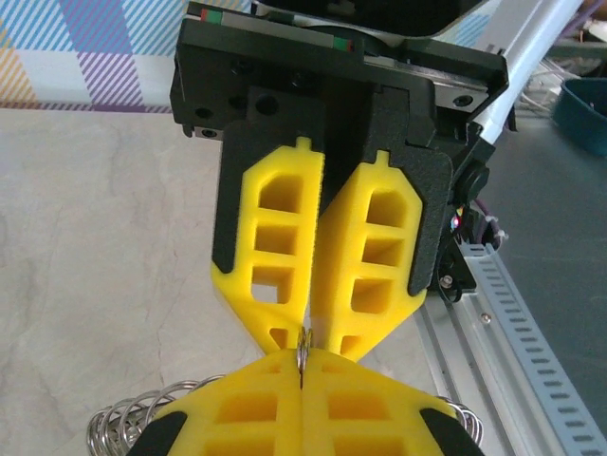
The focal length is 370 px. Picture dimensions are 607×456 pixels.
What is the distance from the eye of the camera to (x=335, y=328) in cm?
9.8

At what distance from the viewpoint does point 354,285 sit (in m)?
0.101

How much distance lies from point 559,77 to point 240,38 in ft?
3.081

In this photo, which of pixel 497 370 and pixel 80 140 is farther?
pixel 80 140

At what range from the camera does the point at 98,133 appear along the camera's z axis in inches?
21.96

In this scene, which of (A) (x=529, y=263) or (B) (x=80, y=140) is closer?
(A) (x=529, y=263)

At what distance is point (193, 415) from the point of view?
0.063m

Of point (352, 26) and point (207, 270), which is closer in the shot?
point (352, 26)

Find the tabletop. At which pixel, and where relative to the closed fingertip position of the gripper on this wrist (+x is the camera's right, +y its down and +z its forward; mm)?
[104,237], offset (-218, -25, 324)

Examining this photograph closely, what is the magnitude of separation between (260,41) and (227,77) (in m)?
0.013

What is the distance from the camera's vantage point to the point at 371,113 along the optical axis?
98 mm

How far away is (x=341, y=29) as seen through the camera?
4.20 inches

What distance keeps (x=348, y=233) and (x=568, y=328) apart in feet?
1.314

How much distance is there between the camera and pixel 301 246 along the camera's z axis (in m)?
0.094

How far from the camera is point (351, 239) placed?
0.097 m

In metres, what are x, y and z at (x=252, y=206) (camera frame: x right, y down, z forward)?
(-0.011, -0.006, 0.092)

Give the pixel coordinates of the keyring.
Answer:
(119,423)

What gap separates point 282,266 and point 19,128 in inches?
25.08

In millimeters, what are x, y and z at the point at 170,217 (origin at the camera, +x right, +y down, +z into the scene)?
(-153, -15, 447)
